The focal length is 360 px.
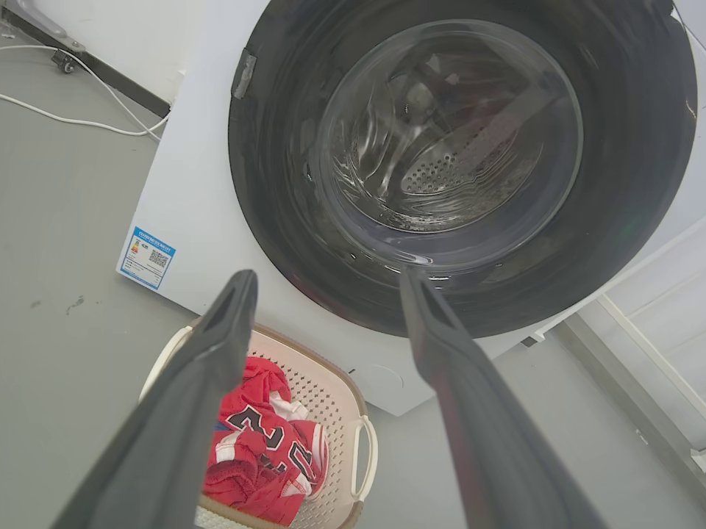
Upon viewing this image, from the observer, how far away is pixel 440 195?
0.499 meters

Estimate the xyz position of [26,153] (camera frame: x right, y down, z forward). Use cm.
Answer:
(-66.1, -22.5, 68.1)

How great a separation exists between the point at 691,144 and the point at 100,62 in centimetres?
128.5

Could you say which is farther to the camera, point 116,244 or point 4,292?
point 116,244

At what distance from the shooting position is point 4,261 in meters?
0.533

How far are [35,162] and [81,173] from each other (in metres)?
0.081

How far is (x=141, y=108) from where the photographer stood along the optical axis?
3.266ft

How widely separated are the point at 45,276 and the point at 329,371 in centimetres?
48.3

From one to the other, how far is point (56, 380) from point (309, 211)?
0.421m

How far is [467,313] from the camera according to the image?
1.665 feet

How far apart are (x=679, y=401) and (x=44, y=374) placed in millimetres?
2254

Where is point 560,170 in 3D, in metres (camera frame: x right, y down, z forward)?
(0.243, -0.111, 0.419)

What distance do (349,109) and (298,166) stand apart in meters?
0.092

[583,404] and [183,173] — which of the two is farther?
[583,404]

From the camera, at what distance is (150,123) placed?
0.984m

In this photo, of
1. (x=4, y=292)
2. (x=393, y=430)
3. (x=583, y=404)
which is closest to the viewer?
(x=4, y=292)

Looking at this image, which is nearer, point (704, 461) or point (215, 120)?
point (215, 120)

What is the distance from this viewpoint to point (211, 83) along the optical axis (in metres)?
0.400

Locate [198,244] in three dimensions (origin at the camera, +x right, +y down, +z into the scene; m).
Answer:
(-0.235, -0.031, 0.540)

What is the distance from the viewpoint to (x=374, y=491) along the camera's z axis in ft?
2.117

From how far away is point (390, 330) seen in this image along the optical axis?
53.2 cm

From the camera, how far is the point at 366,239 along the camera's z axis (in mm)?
527

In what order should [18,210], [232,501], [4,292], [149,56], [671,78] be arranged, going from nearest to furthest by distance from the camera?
[671,78] → [232,501] → [4,292] → [18,210] → [149,56]
